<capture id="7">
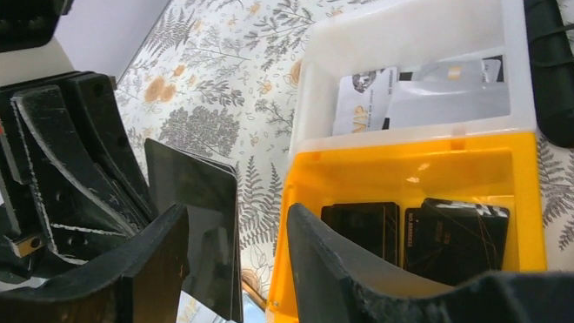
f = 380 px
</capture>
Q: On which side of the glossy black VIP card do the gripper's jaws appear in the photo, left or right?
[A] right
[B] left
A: A
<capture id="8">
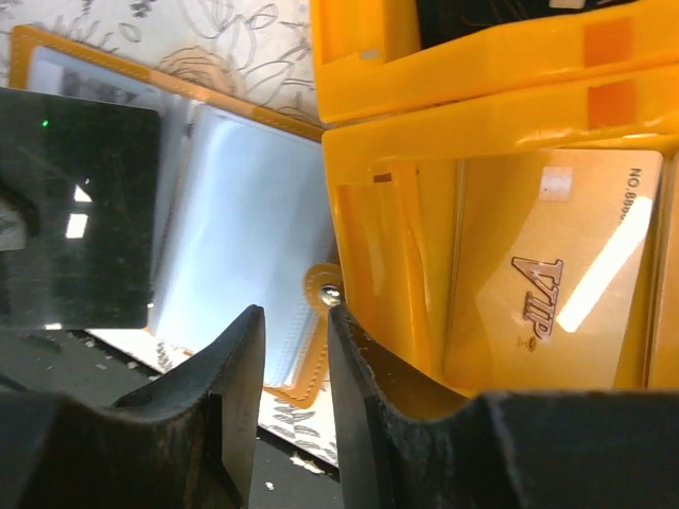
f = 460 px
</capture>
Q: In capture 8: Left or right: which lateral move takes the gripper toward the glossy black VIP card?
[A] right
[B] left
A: B
